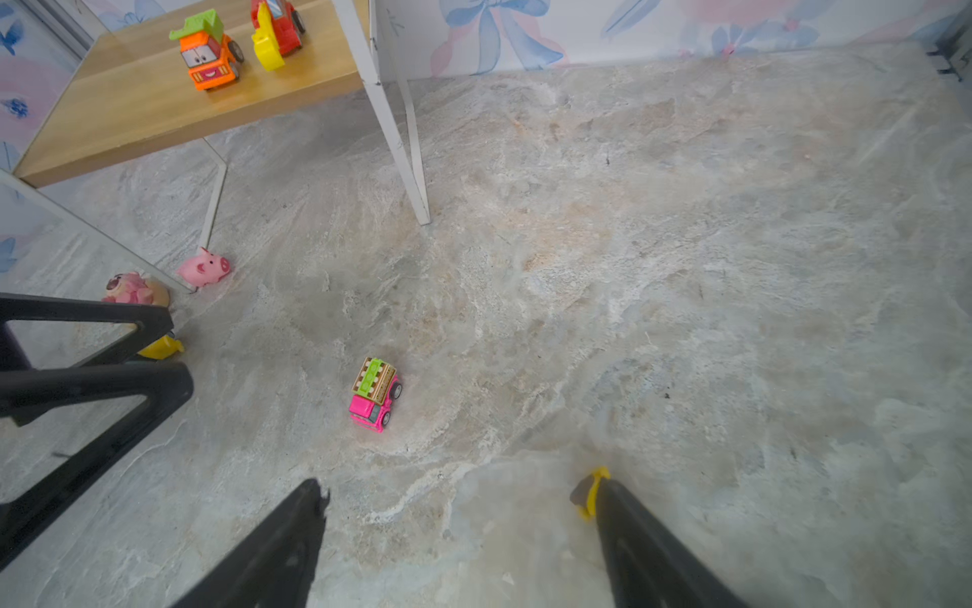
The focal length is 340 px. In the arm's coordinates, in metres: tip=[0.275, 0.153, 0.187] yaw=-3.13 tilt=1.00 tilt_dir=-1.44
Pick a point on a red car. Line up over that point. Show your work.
Red car: pixel (288, 24)
Spot straight below the gripper: (501, 505)
Gap right in the picture ≈ -0.120 m
Gap up in the picture ≈ 0.285 m
Picture right, in the arm's axes = (cos(yaw), sin(yaw)) = (cos(-3.13), sin(-3.13)) = (-1.000, -0.012)
Picture up, in the arm's axes = (-sin(yaw), cos(yaw)) = (0.012, -1.000)
Move = gap right * picture right + gap up * picture up = -0.120 * (-1.000, -0.012) + 0.285 * (0.012, -1.000) = (0.123, -0.284) m
Target = tip + move = (0.275, 0.153) + (0.123, -0.284) = (0.398, -0.131) m
Distance to move = sqrt(0.123^2 + (-0.284)^2) = 0.309 m
Lined up already (within 0.02 m)? 0.309 >= 0.02, so no
